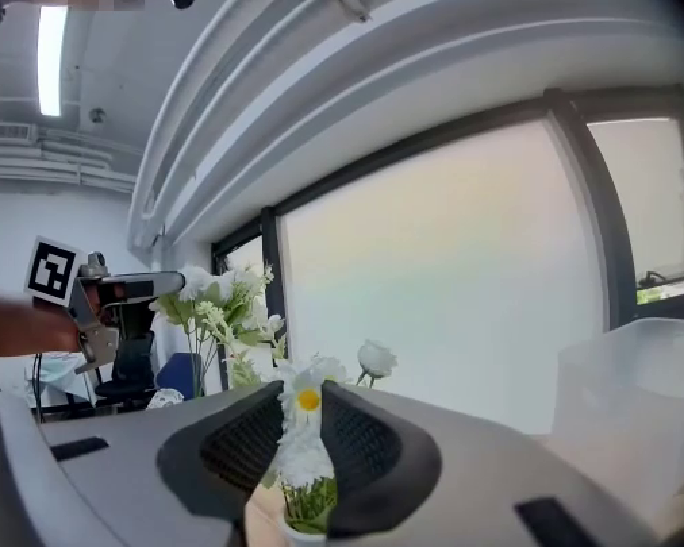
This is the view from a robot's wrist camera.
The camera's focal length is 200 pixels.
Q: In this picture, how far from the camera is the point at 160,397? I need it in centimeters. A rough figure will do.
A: 86 centimeters
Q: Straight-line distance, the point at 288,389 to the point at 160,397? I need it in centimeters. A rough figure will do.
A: 155 centimeters
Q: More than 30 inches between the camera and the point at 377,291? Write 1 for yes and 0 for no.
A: 1
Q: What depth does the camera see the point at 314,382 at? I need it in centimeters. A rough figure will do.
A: 10 centimeters
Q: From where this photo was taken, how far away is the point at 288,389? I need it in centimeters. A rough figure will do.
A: 10 centimeters
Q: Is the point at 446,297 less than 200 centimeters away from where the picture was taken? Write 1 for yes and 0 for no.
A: 1
